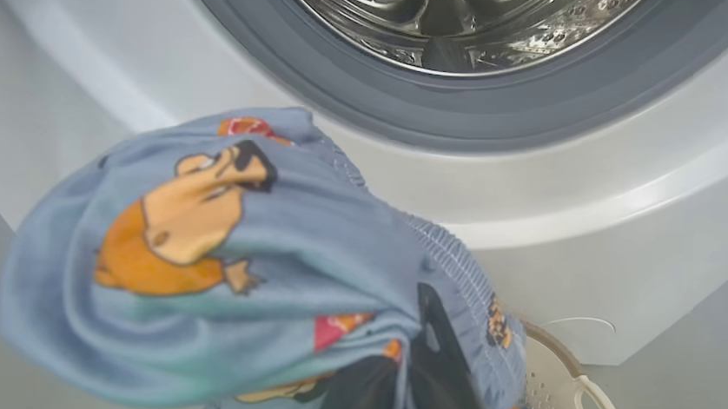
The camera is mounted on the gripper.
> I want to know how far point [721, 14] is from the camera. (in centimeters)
Around 20.4 cm.
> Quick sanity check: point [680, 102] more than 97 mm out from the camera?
Yes
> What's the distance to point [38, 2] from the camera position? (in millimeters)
Somewhere near 214 mm.
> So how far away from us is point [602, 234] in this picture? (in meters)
About 0.308 m from the camera.
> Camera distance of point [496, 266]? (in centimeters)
Roughly 34.2 cm.
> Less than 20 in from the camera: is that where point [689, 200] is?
Yes
